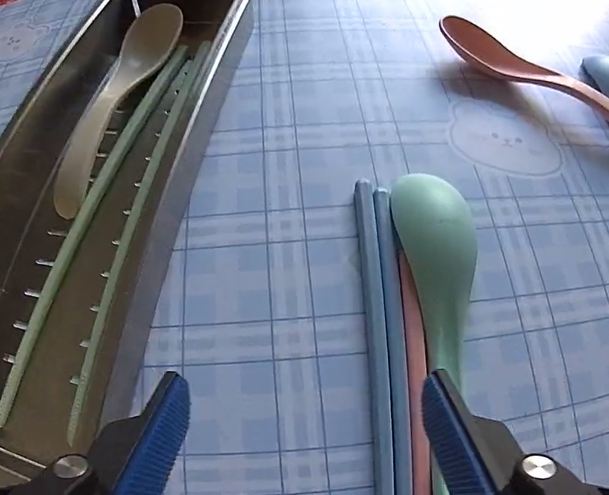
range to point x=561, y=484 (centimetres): 6.5
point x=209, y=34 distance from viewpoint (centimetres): 26.3
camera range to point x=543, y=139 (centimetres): 22.3
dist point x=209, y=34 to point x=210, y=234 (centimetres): 14.8
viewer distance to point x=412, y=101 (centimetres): 23.4
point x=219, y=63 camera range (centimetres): 19.4
